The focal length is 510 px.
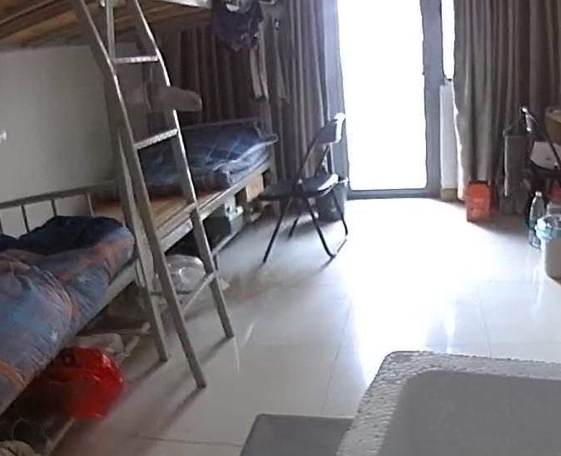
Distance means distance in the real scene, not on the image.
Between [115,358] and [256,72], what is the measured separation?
2.084 meters

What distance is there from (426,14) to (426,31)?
0.441ft

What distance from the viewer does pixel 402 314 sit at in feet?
6.975

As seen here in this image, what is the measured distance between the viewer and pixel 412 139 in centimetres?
367.9

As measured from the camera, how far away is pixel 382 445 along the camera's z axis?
0.658ft

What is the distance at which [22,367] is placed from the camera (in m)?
1.028

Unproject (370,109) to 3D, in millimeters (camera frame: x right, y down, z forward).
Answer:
(634, -890, 3687)

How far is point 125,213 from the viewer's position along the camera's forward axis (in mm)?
1862

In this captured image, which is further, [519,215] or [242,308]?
[519,215]

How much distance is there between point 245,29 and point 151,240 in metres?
1.541

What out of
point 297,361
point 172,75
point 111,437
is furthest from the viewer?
point 172,75

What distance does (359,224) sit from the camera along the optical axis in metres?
3.357

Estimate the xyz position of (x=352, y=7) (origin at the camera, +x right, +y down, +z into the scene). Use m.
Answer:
(0.441, -1.638, 3.502)

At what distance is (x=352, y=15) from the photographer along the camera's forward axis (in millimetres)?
3516

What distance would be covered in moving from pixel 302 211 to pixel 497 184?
4.396ft

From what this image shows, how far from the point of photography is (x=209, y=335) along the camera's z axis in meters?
2.173

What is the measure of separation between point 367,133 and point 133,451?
9.447 ft

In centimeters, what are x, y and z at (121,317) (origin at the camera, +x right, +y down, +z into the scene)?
(-74.2, 37.5, 224.5)

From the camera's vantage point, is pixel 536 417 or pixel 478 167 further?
pixel 478 167

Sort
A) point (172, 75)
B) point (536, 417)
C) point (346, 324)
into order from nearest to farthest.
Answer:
1. point (536, 417)
2. point (346, 324)
3. point (172, 75)

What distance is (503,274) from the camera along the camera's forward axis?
2.368m

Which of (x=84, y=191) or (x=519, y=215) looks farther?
(x=519, y=215)

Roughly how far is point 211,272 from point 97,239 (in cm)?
56.9
